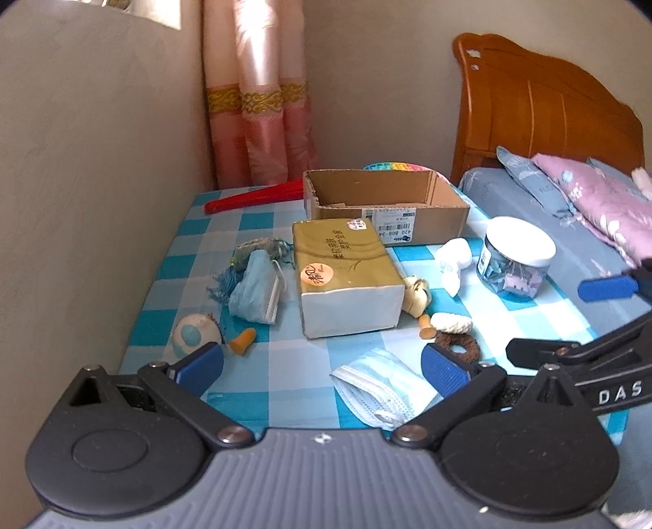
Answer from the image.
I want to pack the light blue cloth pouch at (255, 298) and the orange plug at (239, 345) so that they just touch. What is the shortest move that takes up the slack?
12 millimetres
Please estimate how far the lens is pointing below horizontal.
37 deg
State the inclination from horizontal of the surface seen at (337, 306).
87 deg
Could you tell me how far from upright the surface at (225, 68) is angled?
3 deg
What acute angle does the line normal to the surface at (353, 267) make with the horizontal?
89 deg
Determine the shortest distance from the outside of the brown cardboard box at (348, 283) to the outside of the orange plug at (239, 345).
47 millimetres
